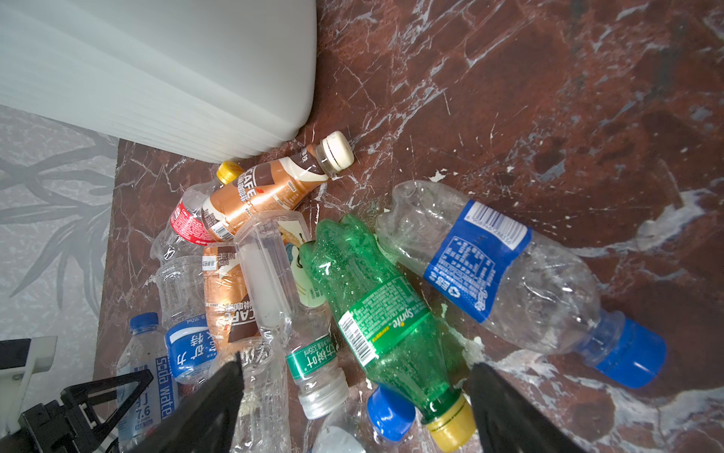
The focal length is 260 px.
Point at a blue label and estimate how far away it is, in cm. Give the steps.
Location: (486, 239)
Edges: (452, 301), (501, 213)
Size in pixels = sqrt((501 - 452)^2 + (301 - 213)^2) = 101 px
Actual size: about 5.9 cm
Depth = focal length * actual size / size in pixels = 260 * 5.9 / 101 = 15.2 cm
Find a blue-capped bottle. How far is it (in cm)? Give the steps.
Location: (516, 280)
Edges: (496, 334), (548, 238)
Size in pixels = sqrt((548 - 496)^2 + (334 - 238)^2) = 109 px
Actual size: about 6.2 cm
Depth = focal length * actual size / size in pixels = 260 * 6.2 / 109 = 14.8 cm
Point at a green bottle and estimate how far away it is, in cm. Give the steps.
Location: (385, 321)
Edges: (355, 355), (429, 310)
Size in pixels = sqrt((429 - 355)^2 + (355 - 310)^2) = 87 px
Actual size: about 5.6 cm
Depth = focal length * actual size / size in pixels = 260 * 5.6 / 87 = 16.7 cm
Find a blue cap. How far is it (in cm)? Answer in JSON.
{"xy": [390, 411], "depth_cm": 16.8}
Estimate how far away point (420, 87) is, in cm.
22.8
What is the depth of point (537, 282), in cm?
14.9
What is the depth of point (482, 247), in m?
0.15
